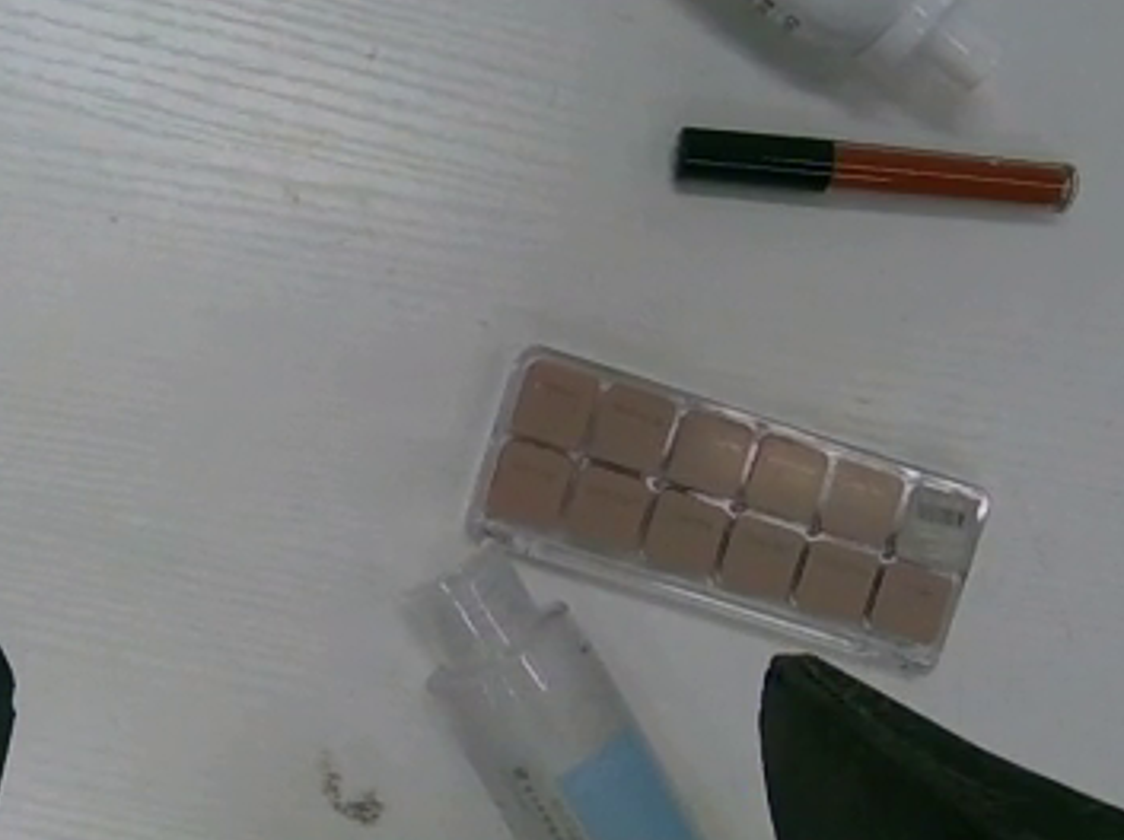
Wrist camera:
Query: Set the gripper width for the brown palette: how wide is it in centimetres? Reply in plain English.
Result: Just about 5.0 centimeters.
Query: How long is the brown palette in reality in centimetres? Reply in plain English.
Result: Around 12.7 centimeters, longest side.
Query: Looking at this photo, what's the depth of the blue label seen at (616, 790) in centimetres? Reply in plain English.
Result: Depth: 29.0 centimeters.
